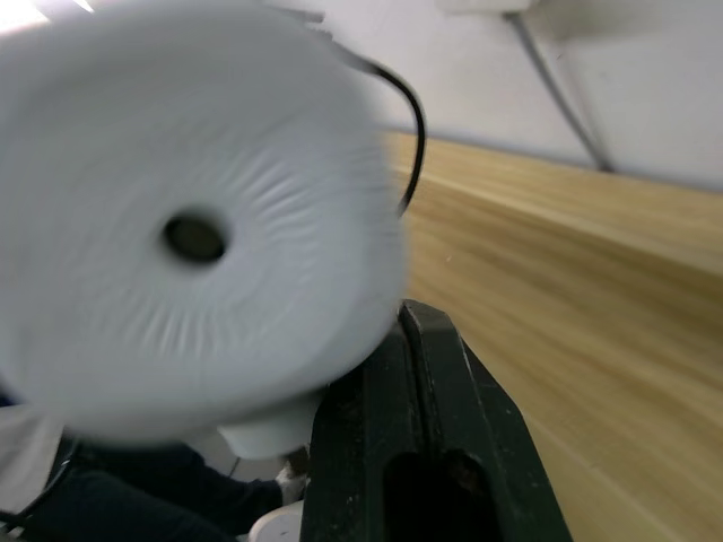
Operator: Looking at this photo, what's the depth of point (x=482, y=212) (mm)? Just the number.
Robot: 423
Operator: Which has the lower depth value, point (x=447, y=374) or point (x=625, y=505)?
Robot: point (x=447, y=374)
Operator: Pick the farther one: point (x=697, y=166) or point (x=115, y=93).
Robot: point (x=697, y=166)
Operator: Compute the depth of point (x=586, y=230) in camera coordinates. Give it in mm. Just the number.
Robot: 339
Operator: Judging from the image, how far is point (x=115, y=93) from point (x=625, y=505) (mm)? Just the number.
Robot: 284
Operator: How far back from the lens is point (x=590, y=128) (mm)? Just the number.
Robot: 349
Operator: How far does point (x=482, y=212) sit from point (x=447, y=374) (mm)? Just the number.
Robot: 379
